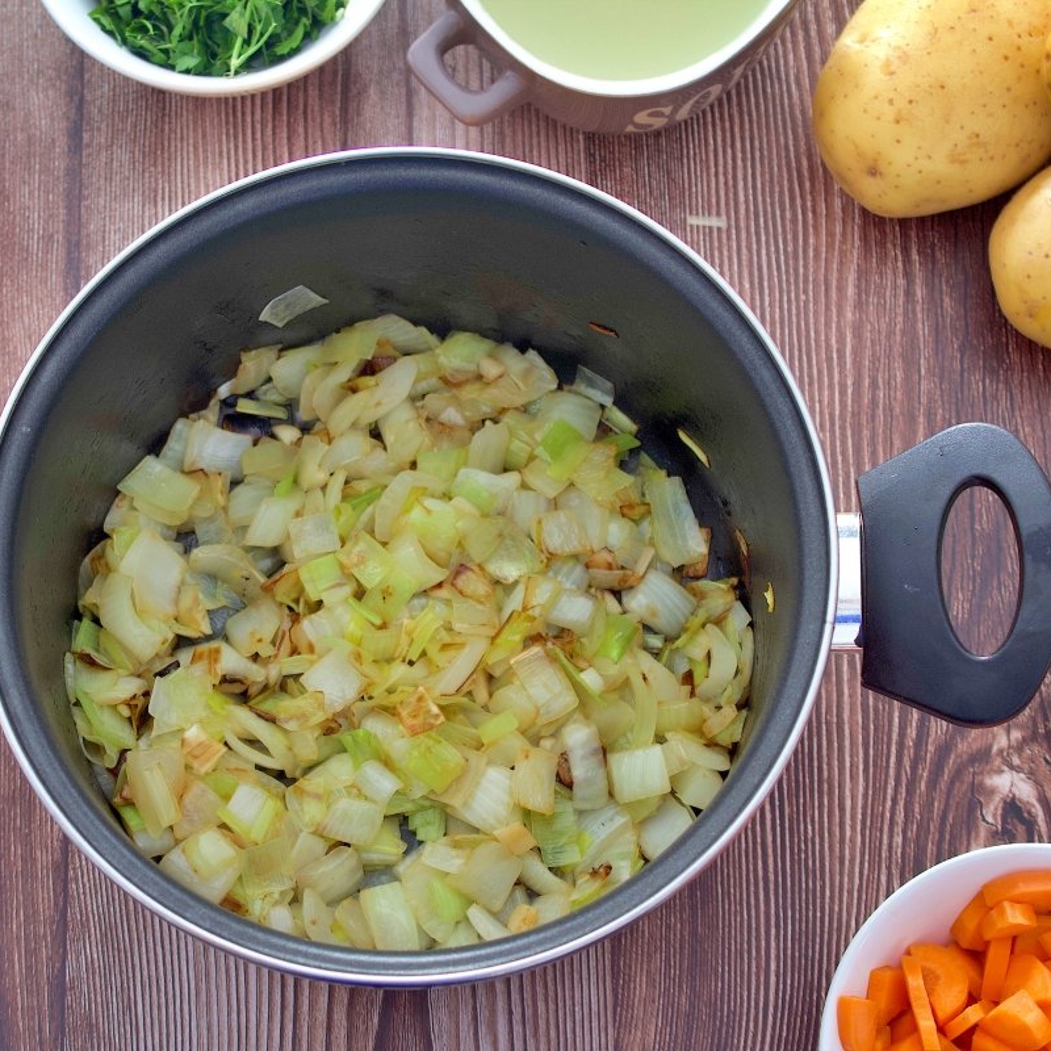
Need depth of the stainless steel pot rim seen at (449, 954) from the camera.
(a) 486 millimetres (b) 938 millimetres (c) 251 millimetres (d) 1812 millimetres
Answer: a
From the camera's point of view, is the chopped onion seen at (403, 643) or the black pot handle seen at (917, 585) farther away?
(a) the chopped onion (b) the black pot handle
Answer: a
Give the depth of the point at (426, 566) relative to the camera.
(a) 579 millimetres (b) 280 millimetres (c) 1195 millimetres (d) 2468 millimetres
Answer: a
Along the viewing direction, how far away is the point at (25, 858)?
(a) 364 millimetres (b) 606 millimetres
Answer: b
